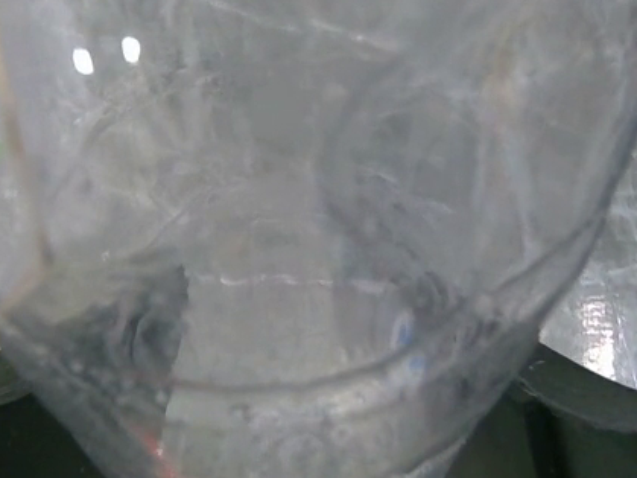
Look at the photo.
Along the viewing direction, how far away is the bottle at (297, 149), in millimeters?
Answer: About 257 millimeters from the camera.
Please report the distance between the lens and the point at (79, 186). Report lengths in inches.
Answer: 10.4 inches or so.
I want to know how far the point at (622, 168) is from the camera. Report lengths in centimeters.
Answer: Somewhere near 24.5 centimeters.
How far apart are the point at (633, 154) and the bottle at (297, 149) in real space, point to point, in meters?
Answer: The distance is about 0.141 meters.
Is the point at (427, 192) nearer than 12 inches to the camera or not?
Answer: Yes.
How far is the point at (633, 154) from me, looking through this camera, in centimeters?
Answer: It's about 24.3 centimeters away.
